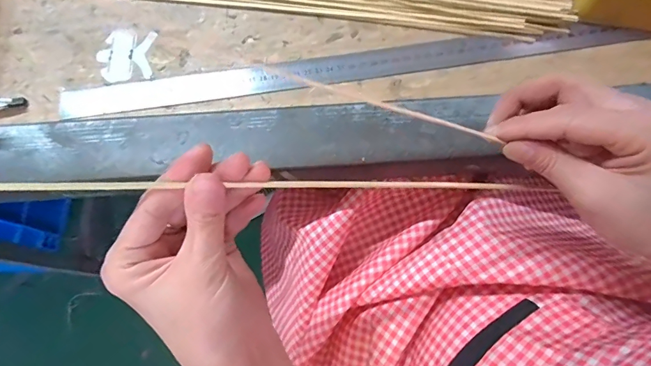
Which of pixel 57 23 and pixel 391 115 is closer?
pixel 391 115

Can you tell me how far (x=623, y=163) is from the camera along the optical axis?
204mm

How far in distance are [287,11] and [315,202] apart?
196mm

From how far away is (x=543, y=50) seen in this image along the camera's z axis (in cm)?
34.8

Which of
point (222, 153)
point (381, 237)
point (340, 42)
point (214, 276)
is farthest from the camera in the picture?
point (381, 237)

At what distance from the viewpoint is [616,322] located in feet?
0.970

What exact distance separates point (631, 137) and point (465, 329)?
199mm

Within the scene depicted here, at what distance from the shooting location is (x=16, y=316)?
961 millimetres

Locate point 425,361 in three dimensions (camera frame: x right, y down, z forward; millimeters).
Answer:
(86, 153, 341)

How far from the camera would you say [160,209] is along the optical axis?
8.11 inches

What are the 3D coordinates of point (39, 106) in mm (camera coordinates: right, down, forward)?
(-253, -68, 356)

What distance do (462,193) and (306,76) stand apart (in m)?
0.187

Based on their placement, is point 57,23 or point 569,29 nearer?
point 569,29

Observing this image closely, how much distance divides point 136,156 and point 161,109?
0.046 m

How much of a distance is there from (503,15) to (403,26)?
88mm

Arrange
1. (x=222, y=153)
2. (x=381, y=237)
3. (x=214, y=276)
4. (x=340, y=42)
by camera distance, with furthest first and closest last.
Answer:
(x=381, y=237) > (x=340, y=42) > (x=222, y=153) > (x=214, y=276)

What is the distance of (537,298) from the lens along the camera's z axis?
0.323 metres

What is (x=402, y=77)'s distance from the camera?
1.141 feet

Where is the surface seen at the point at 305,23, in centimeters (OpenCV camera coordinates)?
(-1.9, -15.0, 37.0)

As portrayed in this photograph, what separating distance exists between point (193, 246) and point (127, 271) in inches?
1.43

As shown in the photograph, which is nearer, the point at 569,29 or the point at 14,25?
the point at 569,29

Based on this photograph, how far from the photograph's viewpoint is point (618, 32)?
34.9 cm

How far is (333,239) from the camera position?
37.7 centimetres
